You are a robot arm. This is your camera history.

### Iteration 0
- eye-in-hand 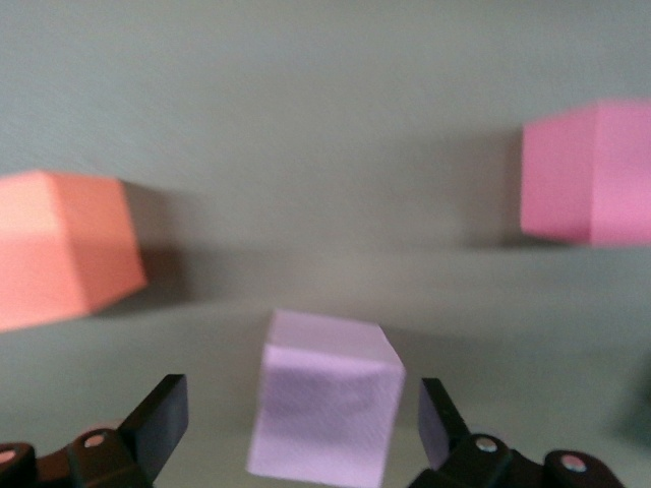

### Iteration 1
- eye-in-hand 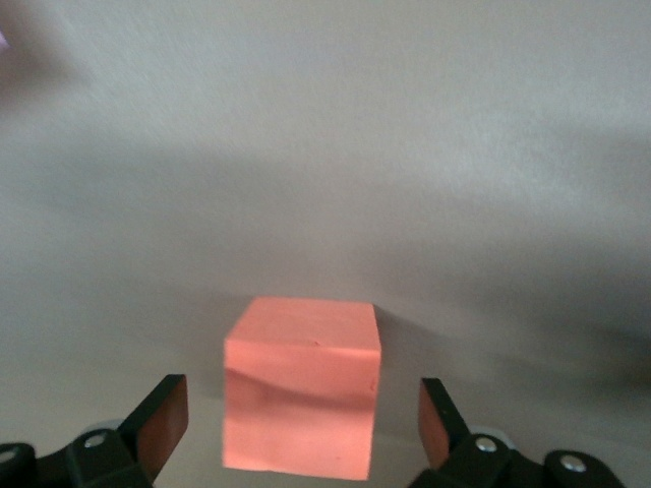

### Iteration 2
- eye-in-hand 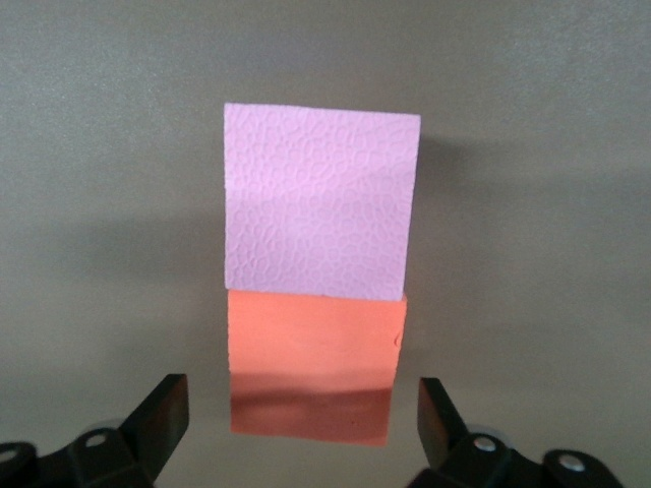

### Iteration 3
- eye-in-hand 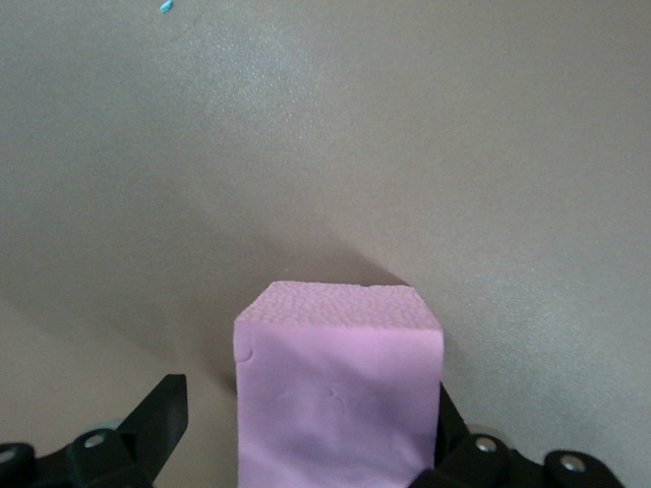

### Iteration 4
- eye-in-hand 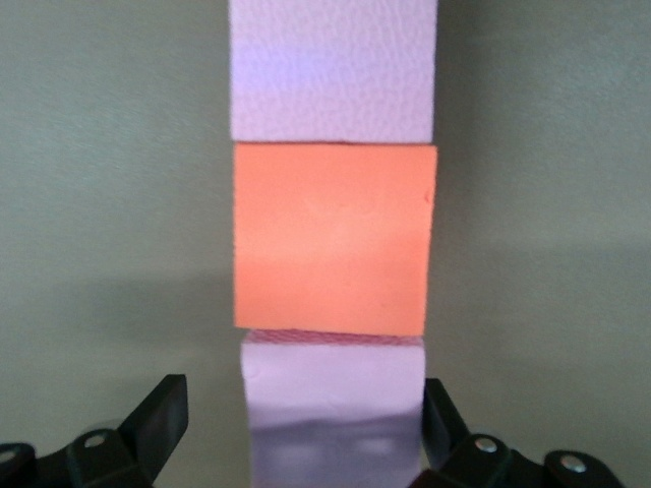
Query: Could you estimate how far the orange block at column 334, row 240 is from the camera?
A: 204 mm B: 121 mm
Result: B
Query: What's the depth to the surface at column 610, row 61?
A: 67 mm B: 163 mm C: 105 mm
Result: B
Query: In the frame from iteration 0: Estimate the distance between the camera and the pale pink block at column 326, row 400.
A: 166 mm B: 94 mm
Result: A
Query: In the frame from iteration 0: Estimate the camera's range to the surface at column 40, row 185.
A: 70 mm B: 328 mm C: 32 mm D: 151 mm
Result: D
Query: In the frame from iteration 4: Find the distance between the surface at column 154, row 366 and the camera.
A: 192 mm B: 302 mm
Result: A
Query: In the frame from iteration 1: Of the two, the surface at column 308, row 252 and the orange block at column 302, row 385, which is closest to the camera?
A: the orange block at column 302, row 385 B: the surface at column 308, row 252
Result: A
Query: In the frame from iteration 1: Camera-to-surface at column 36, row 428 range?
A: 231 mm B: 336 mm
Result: A
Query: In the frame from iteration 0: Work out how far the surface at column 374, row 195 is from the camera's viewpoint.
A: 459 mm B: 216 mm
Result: B
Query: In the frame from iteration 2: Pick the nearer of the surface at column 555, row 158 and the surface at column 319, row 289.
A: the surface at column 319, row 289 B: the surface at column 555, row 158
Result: A
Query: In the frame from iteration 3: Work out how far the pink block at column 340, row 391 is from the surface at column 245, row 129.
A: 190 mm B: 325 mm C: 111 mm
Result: C
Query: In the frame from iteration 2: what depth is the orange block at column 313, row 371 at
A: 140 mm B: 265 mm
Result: A
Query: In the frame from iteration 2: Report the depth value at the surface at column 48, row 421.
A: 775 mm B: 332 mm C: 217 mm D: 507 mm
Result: C
